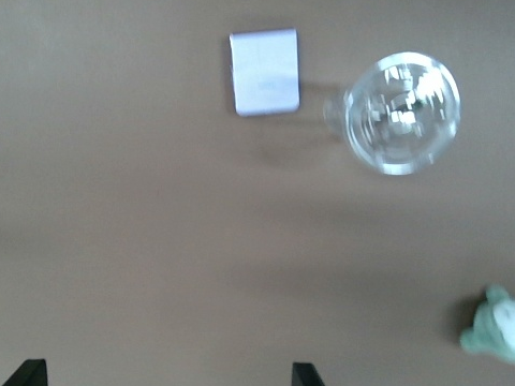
Is it an upward or downward move in the gripper's image to point at the phone?
Go up.

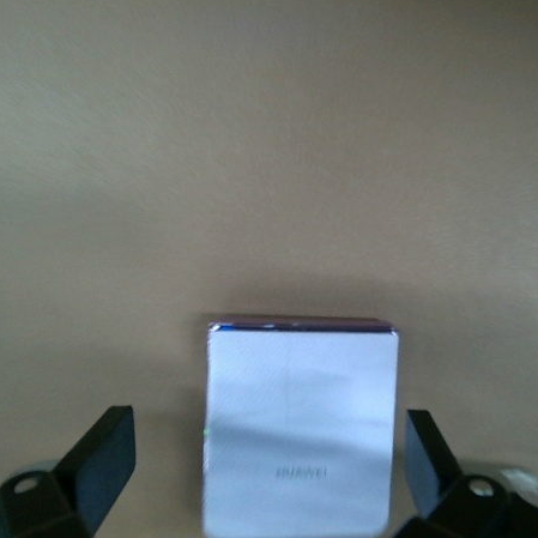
Is it an upward or downward move in the gripper's image to point at the phone located at (302,424)?
Go down.

